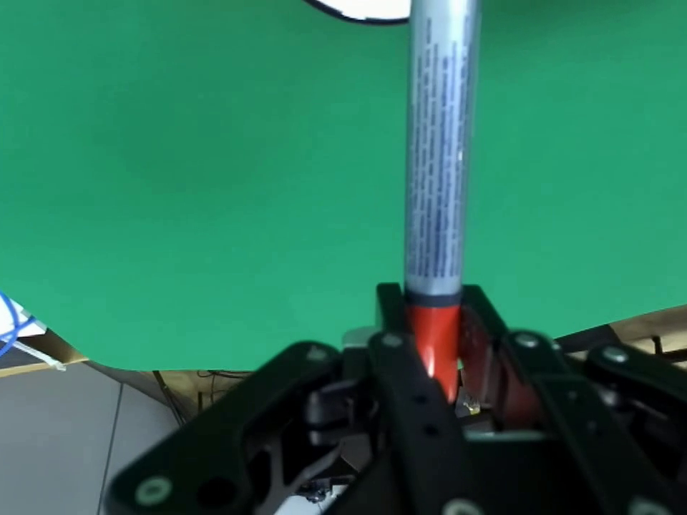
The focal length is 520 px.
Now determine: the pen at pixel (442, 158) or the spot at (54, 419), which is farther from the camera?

The spot at (54, 419), I'd say.

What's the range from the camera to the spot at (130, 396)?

Roughly 246.7 centimeters.

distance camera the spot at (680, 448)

The camera is 10.9 centimeters from the spot at (680, 448).

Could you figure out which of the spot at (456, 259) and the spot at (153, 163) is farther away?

The spot at (153, 163), by depth.

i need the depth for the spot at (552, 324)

Estimated at 58.8 centimeters.

